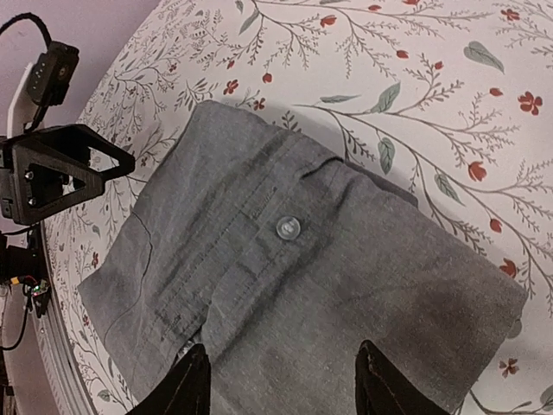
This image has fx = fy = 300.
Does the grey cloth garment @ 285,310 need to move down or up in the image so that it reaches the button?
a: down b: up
b
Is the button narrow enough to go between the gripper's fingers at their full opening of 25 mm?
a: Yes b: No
a
